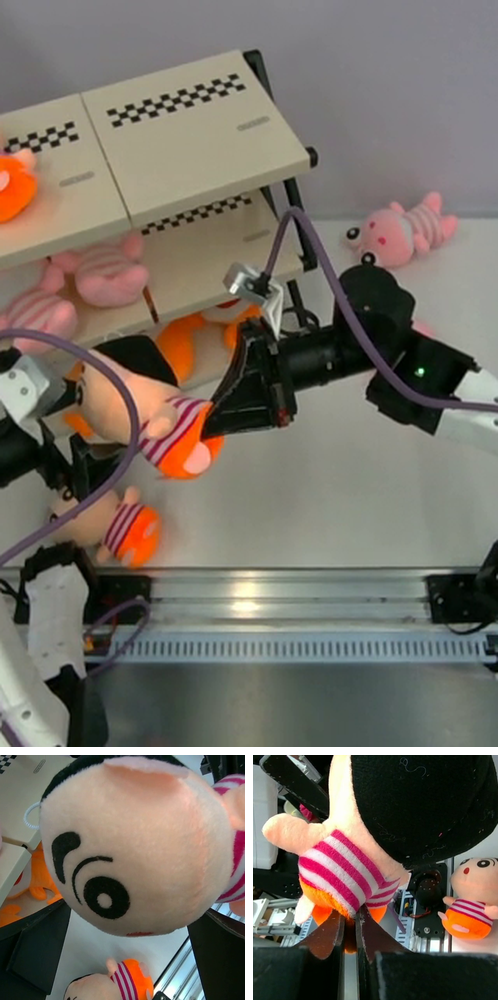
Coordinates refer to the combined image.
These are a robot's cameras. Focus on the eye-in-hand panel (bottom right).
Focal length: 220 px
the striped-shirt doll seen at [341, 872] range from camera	11.5 cm.
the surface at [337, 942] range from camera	8.0 cm.
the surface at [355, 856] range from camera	11.7 cm.
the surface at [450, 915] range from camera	44.2 cm.
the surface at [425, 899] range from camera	50.1 cm.
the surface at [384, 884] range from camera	13.4 cm.
